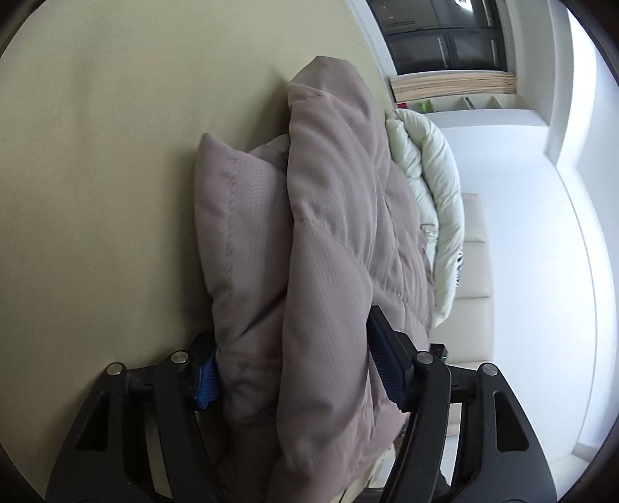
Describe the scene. A black two-fingered gripper is at a puffy mauve-grey fabric item lying on a plain tan surface. Behind it are a pale puffy item, a cream padded panel and white walls. A dark window-like area with a light-coloured ledge is near the top.
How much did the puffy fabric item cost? I can't tell its price from a photo.
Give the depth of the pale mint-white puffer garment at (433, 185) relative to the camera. 31.4 inches
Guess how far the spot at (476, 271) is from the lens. 62.3 inches
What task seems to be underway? Handling or folding padded clothing
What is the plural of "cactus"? Cacti or cactuses
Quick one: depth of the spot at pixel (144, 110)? 3.6 inches
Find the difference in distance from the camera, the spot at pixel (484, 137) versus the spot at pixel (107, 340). 70.4 inches
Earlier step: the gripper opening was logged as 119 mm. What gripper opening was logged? 119 mm
